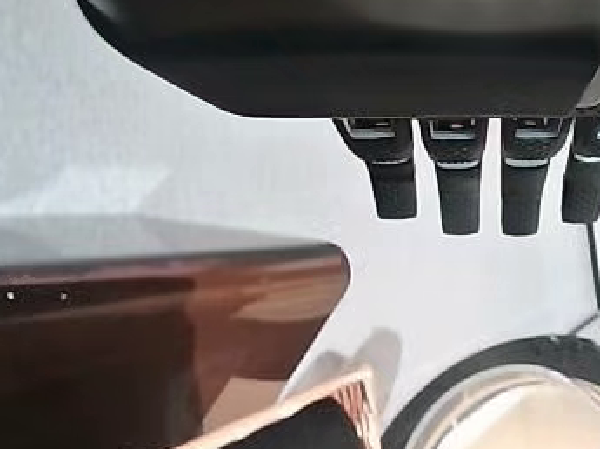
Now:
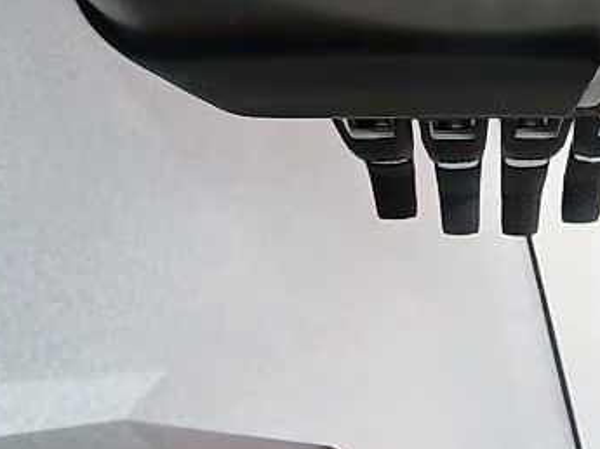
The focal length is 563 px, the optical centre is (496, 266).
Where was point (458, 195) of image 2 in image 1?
on the gripper
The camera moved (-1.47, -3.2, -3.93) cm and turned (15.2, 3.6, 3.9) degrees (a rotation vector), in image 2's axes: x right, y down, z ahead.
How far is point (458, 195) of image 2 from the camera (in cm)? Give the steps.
Match in image 1: it moves with the camera, so can't triangulate
Depth by eye ≈ 16.4 cm
